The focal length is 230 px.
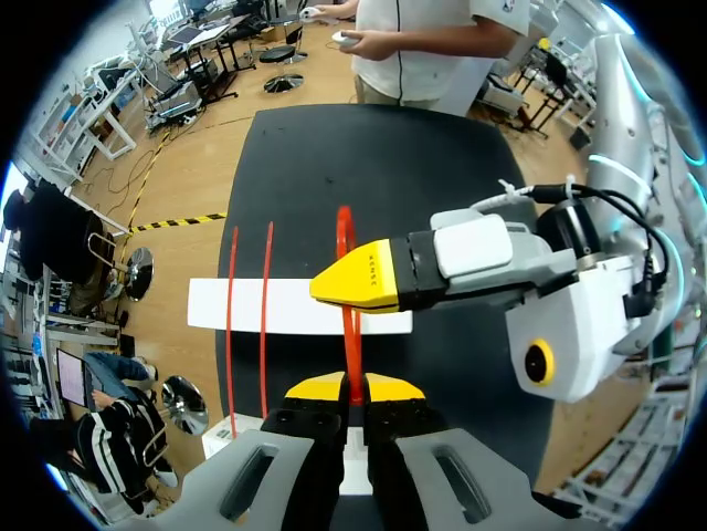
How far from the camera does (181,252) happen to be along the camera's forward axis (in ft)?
3.707

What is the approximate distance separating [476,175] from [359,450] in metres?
0.561

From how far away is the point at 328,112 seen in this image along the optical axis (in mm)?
462

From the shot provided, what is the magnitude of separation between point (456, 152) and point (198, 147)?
73.27 inches

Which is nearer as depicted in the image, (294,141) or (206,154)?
(294,141)

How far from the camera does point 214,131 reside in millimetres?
1368

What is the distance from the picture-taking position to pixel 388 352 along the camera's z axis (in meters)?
0.351

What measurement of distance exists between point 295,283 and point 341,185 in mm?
238

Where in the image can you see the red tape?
(345,228)

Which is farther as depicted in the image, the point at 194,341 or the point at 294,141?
the point at 194,341

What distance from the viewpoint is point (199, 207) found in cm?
120.5

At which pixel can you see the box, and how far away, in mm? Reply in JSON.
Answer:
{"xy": [299, 304], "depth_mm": 250}

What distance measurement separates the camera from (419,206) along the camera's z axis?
0.414 metres

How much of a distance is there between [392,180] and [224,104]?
7.031 feet

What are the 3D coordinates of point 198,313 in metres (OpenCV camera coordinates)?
(-0.198, 0.050, 0.237)

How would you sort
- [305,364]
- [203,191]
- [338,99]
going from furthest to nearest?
[338,99], [203,191], [305,364]

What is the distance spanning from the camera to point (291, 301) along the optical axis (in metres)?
0.250

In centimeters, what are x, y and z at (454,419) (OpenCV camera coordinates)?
(16.8, 25.7, 32.8)

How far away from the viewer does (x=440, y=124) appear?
1.576 ft
